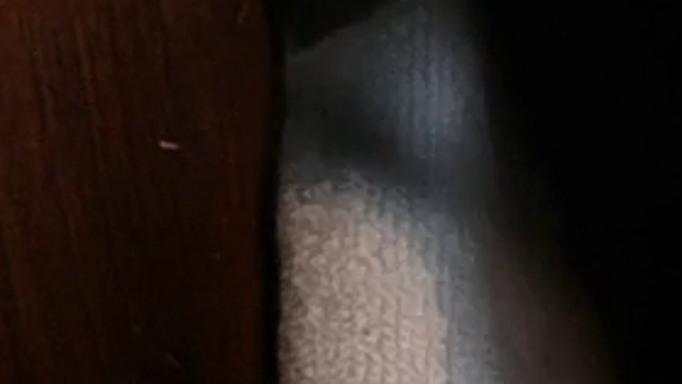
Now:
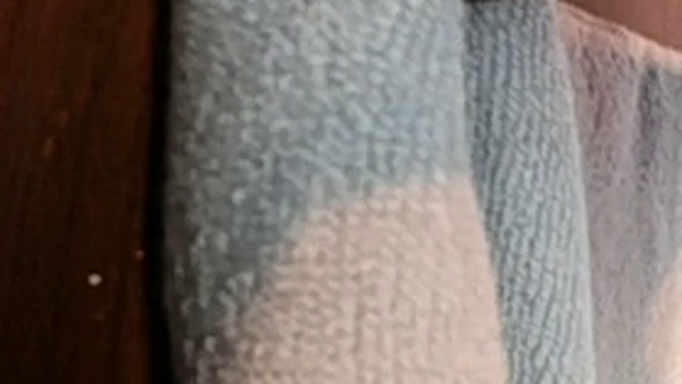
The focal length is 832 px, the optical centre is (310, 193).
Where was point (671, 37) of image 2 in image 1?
out of view
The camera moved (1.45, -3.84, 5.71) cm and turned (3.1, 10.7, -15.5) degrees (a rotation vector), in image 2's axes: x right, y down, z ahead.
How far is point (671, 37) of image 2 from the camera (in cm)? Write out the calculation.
Match in image 1: out of view, so can't triangulate
Estimated depth ≈ 23.5 cm
